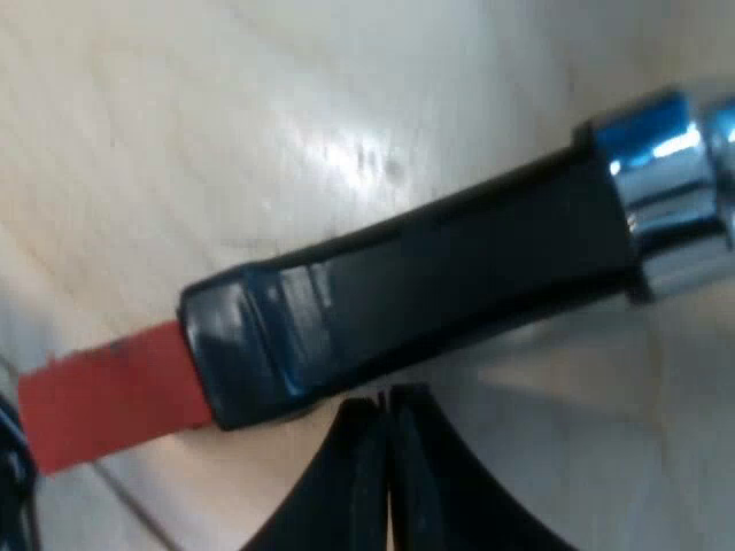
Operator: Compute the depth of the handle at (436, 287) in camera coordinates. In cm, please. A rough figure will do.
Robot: 10 cm
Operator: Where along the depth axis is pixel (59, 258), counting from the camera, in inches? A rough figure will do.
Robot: 6 in
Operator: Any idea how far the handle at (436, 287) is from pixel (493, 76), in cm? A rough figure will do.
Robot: 4 cm
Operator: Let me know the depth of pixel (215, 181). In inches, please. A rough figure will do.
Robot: 5 in
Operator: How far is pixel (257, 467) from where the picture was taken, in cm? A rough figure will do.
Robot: 15 cm
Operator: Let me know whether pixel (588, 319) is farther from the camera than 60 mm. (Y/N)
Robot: Y
